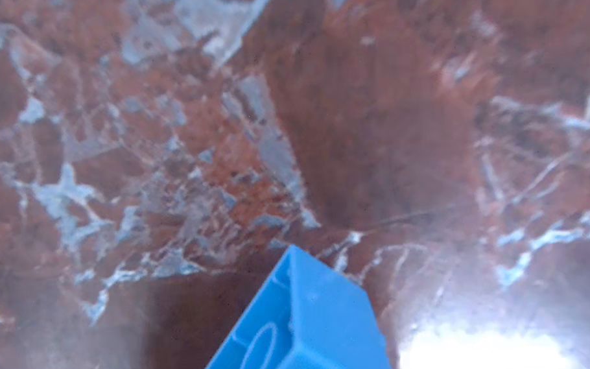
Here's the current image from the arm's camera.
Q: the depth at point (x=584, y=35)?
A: 3.2 inches
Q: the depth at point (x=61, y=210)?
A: 3.4 inches
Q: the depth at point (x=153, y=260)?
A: 3.6 inches
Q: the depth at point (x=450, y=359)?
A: 3.9 inches
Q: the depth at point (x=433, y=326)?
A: 3.8 inches
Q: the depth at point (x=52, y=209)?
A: 3.4 inches
